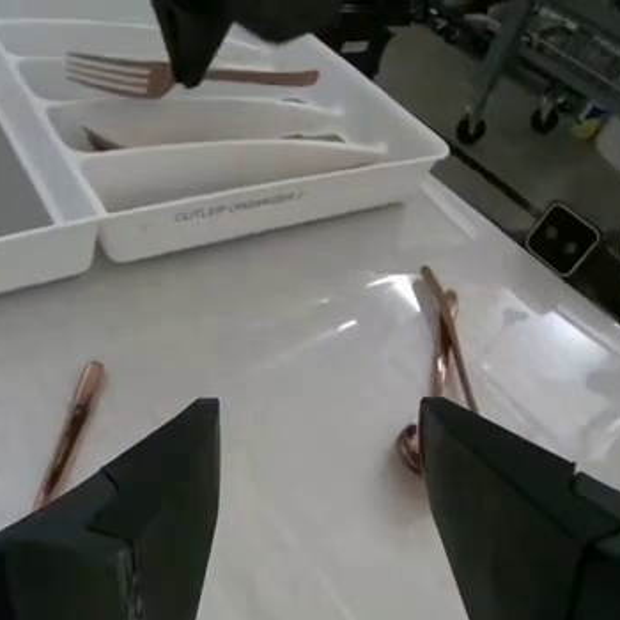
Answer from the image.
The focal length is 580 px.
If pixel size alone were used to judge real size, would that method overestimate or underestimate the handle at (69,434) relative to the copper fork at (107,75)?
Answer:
Overestimate.
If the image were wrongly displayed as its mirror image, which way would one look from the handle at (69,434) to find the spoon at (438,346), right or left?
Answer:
Left.
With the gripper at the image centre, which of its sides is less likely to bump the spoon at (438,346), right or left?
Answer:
Left.
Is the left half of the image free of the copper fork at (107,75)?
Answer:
No.
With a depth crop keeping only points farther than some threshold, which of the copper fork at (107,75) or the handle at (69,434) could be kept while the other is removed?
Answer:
The copper fork.
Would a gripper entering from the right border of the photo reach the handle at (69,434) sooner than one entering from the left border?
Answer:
No.
